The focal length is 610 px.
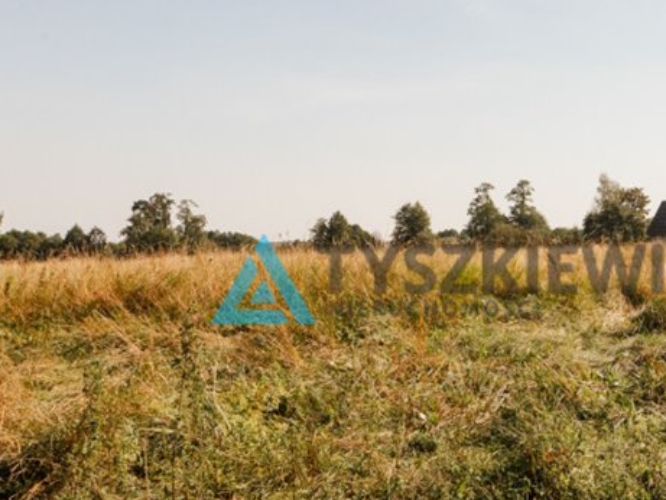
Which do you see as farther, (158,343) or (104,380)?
(158,343)

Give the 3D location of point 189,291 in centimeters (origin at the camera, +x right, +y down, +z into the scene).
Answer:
(-143, 50, 734)

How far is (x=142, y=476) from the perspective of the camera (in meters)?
4.24

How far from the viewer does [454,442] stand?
4.33m

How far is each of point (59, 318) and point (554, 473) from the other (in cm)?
550

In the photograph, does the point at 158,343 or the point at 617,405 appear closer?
the point at 617,405

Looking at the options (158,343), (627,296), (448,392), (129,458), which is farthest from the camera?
(627,296)

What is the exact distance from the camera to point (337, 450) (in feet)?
14.2

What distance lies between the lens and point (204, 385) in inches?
207

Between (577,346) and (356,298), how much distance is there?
2647mm

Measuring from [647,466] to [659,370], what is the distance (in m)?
1.84

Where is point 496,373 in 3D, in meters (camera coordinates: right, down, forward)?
(1.54, 1.15, 5.35)

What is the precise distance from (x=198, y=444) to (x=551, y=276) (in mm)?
6090

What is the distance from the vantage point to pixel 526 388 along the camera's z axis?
5.01 metres

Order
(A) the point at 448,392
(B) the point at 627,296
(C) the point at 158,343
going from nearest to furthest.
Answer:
1. (A) the point at 448,392
2. (C) the point at 158,343
3. (B) the point at 627,296

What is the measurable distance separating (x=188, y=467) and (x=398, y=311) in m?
3.58

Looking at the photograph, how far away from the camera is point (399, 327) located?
6653 mm

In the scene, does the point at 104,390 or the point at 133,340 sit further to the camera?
the point at 133,340

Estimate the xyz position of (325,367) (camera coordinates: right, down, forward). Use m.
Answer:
(0.02, 1.12, 5.78)

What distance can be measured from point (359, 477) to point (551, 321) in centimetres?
412

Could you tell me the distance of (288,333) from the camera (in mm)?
6478

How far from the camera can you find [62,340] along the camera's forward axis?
6657mm

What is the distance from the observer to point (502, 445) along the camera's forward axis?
419 cm
